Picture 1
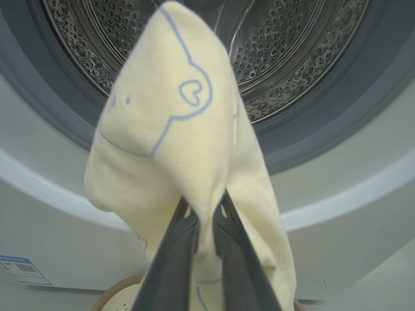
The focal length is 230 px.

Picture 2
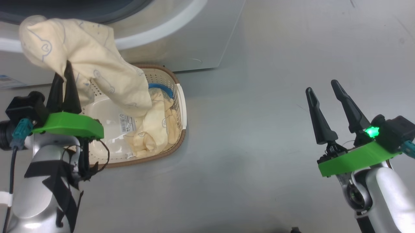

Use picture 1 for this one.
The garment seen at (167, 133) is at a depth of 0.094 m.
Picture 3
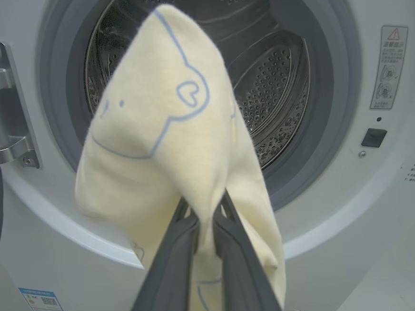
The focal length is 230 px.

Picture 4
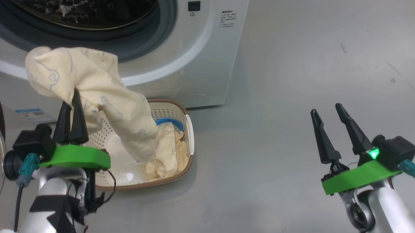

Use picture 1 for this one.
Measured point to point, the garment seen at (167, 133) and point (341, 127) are 0.170 m apart.
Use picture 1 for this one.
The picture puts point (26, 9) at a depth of 0.162 m.
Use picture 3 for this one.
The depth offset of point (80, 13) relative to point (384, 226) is -0.120 m.
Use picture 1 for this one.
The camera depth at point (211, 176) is 0.095 m.
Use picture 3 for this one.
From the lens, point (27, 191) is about 0.286 m away.
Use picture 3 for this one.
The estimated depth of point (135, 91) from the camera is 0.097 m.
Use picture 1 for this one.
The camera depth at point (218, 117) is 0.098 m.
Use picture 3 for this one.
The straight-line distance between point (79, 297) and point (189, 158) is 0.444 m.
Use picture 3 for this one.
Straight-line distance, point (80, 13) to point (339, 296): 0.545 m.
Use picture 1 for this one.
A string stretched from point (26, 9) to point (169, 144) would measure 0.169 m.
